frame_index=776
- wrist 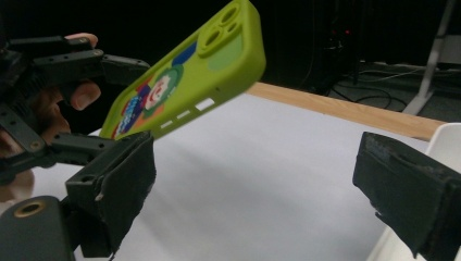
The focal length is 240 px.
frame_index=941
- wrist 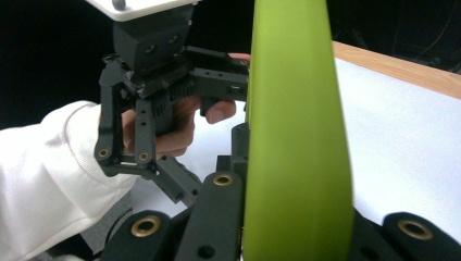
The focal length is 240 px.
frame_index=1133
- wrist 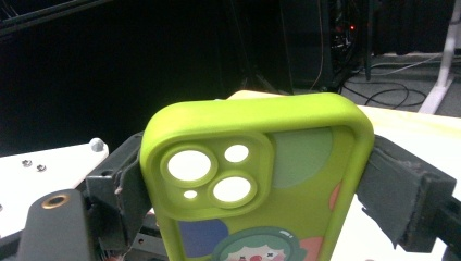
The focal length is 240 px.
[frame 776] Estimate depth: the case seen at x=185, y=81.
Around 14.1 centimeters.

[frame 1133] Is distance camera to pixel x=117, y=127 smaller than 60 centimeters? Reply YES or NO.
NO

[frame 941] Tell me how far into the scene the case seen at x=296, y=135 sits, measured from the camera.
The camera is 5.1 centimeters from the case seen at x=296, y=135.

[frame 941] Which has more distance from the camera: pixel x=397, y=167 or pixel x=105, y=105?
That's pixel x=397, y=167.

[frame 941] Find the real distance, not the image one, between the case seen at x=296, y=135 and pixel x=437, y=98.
Around 44.1 centimeters.

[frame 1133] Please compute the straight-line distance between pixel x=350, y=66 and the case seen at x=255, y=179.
That's roughly 199.3 centimeters.

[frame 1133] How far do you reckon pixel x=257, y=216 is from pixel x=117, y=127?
Around 108.7 centimeters, point to point.

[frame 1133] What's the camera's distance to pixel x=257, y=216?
It's about 8.9 centimeters away.

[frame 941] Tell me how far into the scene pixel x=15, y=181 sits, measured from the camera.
Pixel x=15, y=181 sits about 22.3 centimeters away.

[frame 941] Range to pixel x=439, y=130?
It's 31.6 centimeters away.

